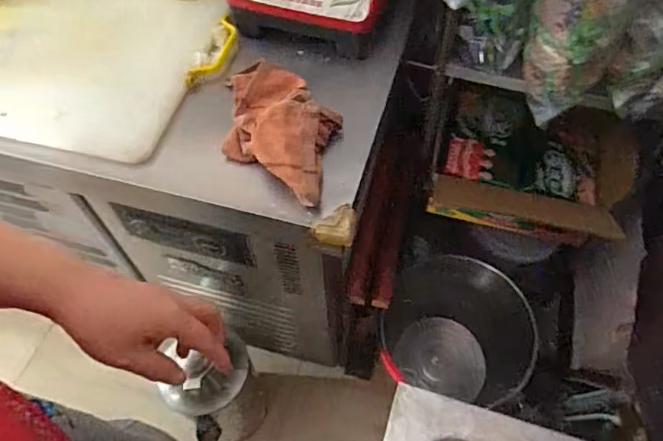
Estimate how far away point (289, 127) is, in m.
0.588
